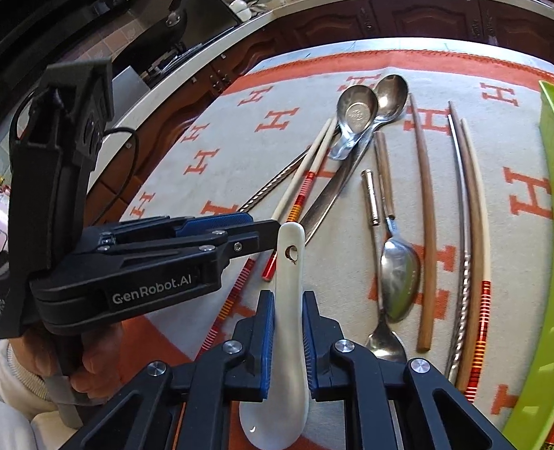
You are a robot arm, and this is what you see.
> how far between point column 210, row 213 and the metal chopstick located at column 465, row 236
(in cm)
21.2 centimetres
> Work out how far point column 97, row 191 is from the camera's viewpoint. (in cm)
38.8 centimetres
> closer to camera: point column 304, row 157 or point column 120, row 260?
point column 120, row 260
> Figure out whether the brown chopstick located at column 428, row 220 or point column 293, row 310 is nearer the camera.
point column 293, row 310
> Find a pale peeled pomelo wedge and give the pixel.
no pale peeled pomelo wedge visible
